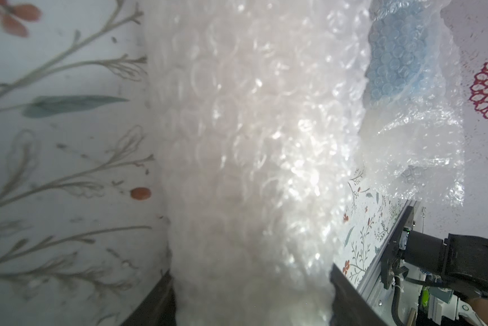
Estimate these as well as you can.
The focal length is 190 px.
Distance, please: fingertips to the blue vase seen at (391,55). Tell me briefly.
Something like 8.6 in.

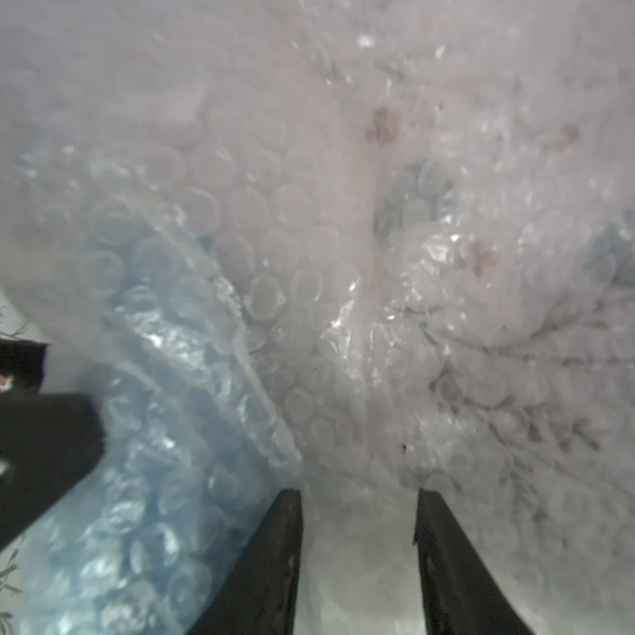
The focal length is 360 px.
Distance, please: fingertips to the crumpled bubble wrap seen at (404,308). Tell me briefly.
Something like 2.2 in.

